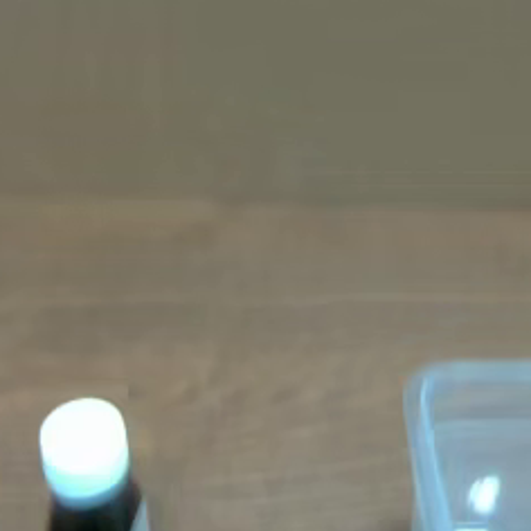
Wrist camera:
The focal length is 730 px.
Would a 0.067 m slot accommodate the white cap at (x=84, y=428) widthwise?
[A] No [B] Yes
[B]
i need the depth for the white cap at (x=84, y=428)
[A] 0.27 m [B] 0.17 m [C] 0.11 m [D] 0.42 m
[A]
